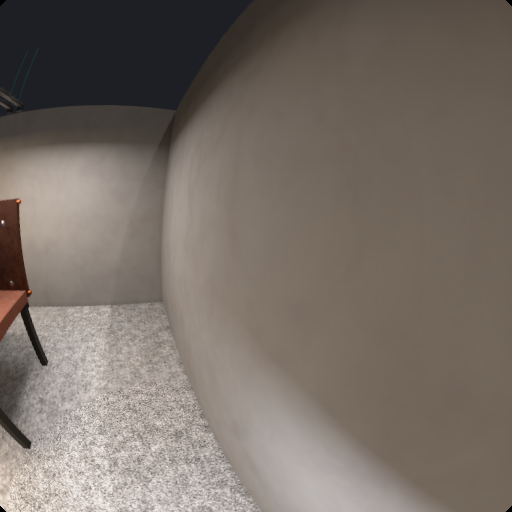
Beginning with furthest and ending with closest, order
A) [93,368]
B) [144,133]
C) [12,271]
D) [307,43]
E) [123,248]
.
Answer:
1. [123,248]
2. [144,133]
3. [93,368]
4. [12,271]
5. [307,43]

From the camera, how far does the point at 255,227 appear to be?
22.83 inches

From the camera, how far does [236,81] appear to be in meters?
0.680

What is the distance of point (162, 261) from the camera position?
2677mm

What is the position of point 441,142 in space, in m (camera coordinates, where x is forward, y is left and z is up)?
(0.175, -0.236, 0.145)

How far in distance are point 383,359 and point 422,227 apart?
0.656ft

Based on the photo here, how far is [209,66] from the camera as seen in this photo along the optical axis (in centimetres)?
105.4

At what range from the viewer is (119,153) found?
2086 millimetres

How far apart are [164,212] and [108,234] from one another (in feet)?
2.691

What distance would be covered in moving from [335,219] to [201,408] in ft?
5.643

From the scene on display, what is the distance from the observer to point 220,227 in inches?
31.59

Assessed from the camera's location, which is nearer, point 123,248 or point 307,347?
point 307,347

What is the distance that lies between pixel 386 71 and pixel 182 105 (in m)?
2.314

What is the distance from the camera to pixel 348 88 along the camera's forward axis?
11.14 inches

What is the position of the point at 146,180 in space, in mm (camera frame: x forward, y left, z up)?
(2375, 1386, 955)

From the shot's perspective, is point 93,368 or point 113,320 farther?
point 113,320

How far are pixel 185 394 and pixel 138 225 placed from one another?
6.792ft

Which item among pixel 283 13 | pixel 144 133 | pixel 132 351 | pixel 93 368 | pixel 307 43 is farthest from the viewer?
pixel 144 133

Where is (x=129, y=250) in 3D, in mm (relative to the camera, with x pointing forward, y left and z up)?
(2510, 1667, 72)

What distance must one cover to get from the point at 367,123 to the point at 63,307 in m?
3.566

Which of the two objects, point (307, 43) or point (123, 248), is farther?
point (123, 248)

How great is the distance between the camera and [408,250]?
0.238m

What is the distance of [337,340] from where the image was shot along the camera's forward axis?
0.345 m
